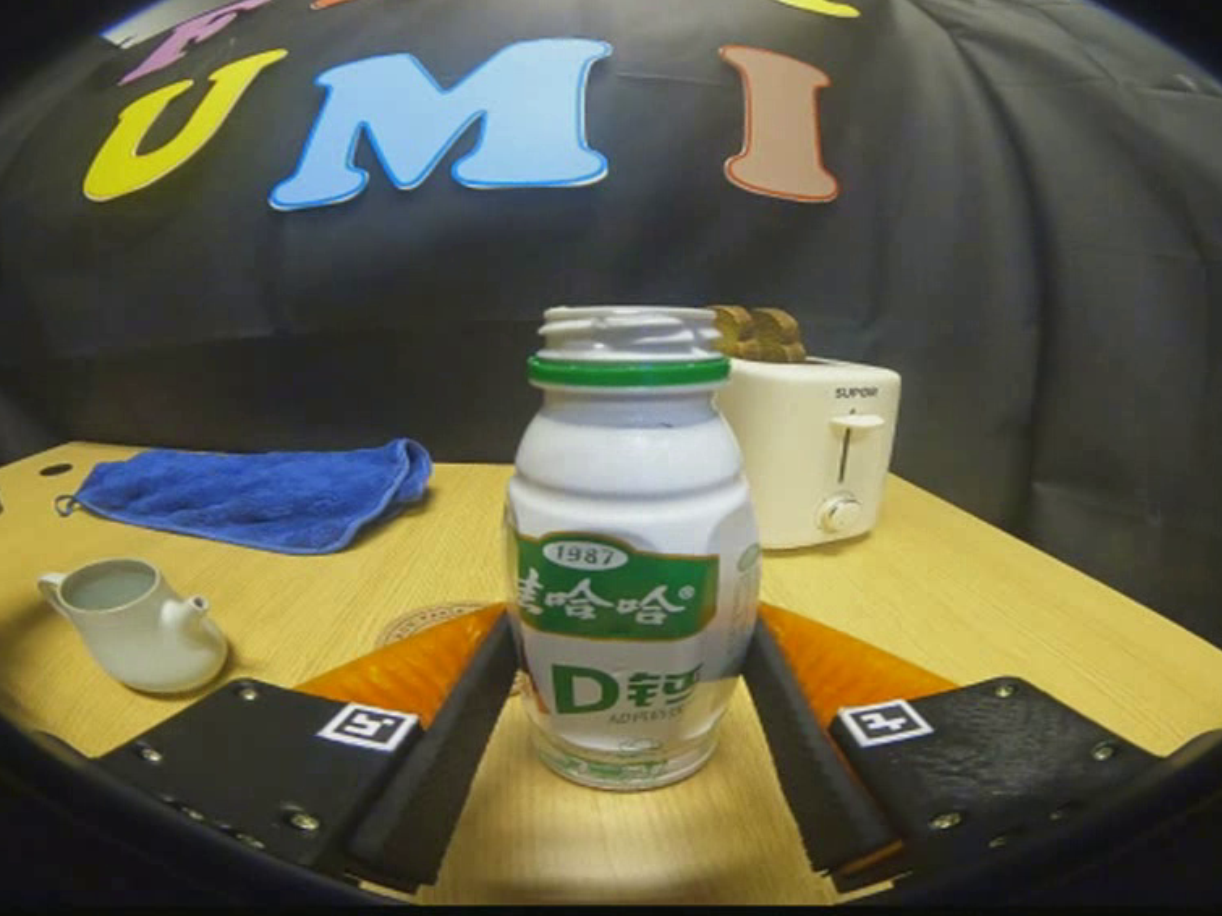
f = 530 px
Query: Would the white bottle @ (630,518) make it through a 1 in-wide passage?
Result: no
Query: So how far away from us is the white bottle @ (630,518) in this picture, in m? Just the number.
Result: 0.099
